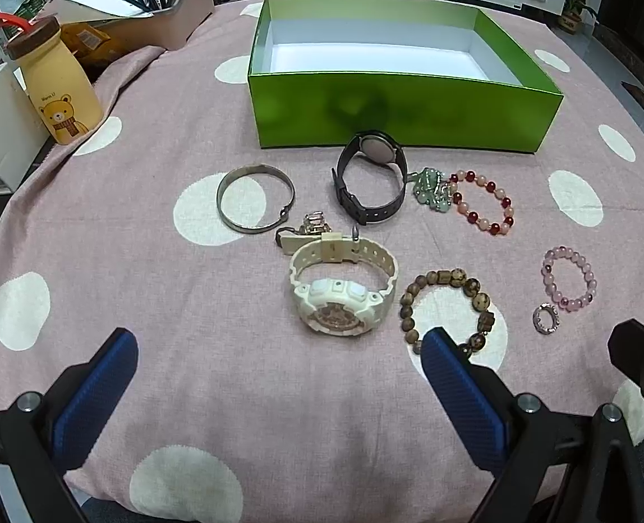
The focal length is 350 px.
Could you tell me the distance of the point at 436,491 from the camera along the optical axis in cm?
15.9

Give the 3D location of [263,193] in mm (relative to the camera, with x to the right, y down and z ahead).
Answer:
(-44, -52, 257)

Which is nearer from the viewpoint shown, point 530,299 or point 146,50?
point 530,299

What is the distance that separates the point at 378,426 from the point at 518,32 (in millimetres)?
669

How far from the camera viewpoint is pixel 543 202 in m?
0.261

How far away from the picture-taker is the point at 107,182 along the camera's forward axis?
0.857 ft

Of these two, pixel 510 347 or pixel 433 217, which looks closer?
pixel 510 347

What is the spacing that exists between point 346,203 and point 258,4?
46.3cm

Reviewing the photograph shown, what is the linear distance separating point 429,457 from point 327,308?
0.108 m

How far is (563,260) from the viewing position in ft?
0.766

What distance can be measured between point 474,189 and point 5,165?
0.462 meters

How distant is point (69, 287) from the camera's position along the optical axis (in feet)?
0.690

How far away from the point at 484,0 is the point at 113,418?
2.328 meters

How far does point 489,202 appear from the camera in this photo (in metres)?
0.258

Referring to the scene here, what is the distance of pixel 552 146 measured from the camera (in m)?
0.299

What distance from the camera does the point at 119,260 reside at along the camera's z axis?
22.4 centimetres

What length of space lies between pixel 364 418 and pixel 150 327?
5.68 inches

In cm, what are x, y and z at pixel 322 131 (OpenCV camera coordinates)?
(0.2, -10.5, 26.7)

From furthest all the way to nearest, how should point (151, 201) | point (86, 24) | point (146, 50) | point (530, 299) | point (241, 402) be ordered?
point (146, 50) → point (86, 24) → point (151, 201) → point (530, 299) → point (241, 402)

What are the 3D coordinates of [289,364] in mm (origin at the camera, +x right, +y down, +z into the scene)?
(-18, 61, 196)

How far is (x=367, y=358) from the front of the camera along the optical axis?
0.199m

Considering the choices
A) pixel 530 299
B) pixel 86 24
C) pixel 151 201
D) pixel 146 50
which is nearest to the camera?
pixel 530 299

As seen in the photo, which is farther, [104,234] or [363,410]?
[104,234]
